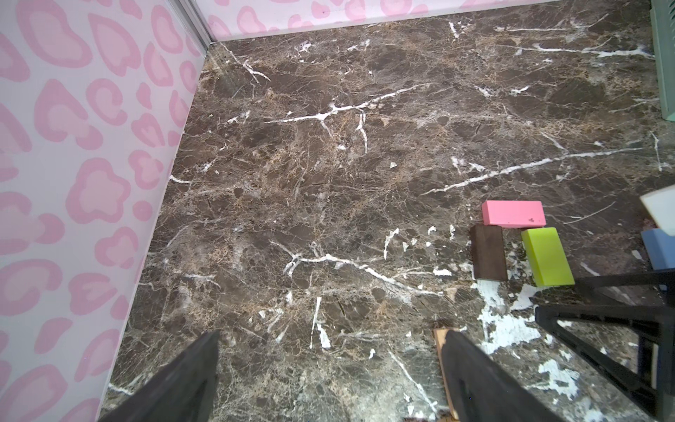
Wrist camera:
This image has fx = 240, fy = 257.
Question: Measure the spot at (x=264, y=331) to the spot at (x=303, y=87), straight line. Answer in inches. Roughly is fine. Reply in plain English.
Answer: Taking depth into account, the spot at (x=264, y=331) and the spot at (x=303, y=87) are 15 inches apart.

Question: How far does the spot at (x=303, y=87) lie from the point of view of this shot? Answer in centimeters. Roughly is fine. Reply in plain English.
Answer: The spot at (x=303, y=87) sits 42 centimeters from the camera.

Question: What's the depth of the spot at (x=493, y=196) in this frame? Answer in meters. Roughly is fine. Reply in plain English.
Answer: The spot at (x=493, y=196) lies at roughly 0.31 meters from the camera.

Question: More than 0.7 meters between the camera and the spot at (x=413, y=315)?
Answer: No

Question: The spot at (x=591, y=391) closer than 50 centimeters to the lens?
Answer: Yes

